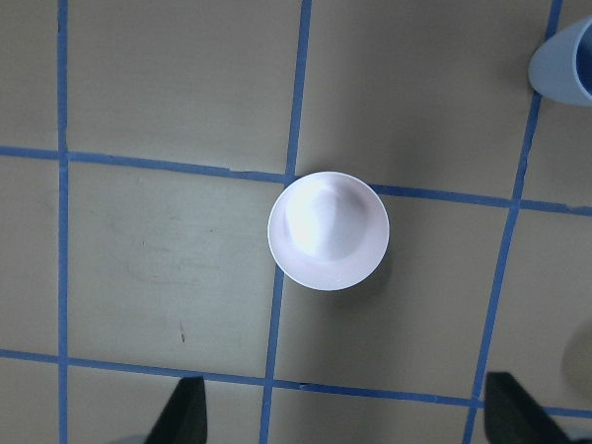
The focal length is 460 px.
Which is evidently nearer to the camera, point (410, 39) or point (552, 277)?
point (410, 39)

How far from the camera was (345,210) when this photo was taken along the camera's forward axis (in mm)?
482

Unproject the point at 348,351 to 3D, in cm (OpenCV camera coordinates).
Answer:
(5.9, 14.6, 51.2)

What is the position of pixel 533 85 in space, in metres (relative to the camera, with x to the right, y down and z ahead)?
(0.235, -0.135, 0.443)

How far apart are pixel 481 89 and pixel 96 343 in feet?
1.643

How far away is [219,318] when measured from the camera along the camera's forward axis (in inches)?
20.17

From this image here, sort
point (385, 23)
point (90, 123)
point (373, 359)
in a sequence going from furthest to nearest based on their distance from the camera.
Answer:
point (373, 359) → point (90, 123) → point (385, 23)

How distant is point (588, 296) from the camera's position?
1.608 feet

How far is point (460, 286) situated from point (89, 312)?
16.22 inches

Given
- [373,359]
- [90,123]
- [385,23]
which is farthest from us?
[373,359]

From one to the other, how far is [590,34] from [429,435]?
45.0 cm

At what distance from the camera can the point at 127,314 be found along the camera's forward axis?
516 mm

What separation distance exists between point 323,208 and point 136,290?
22.6 centimetres

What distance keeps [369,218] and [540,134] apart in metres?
0.195

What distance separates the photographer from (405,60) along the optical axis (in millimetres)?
454

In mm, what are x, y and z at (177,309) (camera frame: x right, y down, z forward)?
(-132, 97, 513)

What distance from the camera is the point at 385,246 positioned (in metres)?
0.458

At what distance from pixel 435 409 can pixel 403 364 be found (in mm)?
69

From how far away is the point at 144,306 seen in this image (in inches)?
20.22

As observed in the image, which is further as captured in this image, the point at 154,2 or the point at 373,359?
the point at 373,359

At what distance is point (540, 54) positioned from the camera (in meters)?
0.421

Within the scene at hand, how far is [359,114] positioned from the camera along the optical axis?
1.529 ft

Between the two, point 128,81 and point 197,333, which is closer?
point 128,81
